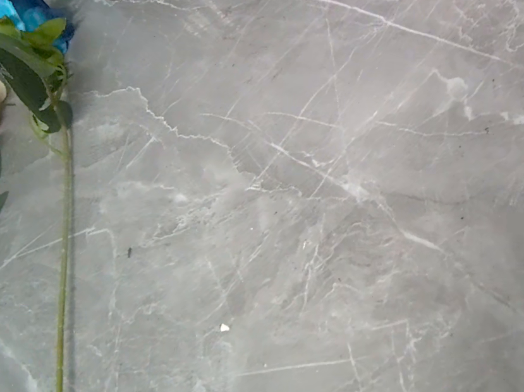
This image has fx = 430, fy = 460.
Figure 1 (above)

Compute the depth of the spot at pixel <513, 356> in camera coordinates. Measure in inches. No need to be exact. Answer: ~6 inches
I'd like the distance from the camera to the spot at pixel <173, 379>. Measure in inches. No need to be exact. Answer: ~11 inches
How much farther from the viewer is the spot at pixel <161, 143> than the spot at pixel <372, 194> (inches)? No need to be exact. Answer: ~5 inches
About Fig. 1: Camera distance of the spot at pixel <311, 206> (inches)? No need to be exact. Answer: ~10 inches
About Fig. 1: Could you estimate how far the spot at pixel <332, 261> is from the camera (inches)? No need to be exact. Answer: ~9 inches
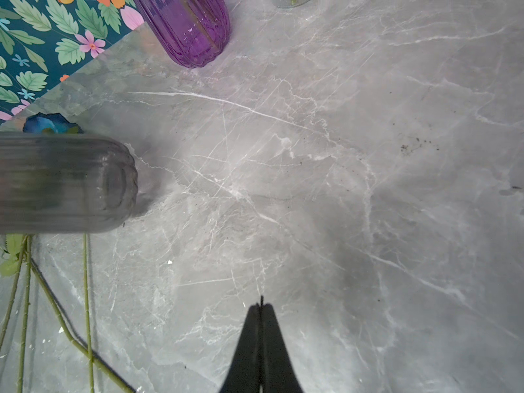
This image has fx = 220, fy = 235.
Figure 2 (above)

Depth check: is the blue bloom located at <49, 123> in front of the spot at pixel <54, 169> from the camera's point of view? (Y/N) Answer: N
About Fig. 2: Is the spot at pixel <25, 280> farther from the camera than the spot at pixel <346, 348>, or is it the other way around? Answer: The spot at pixel <25, 280>
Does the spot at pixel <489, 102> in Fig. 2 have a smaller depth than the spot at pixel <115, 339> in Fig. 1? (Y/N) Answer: Y
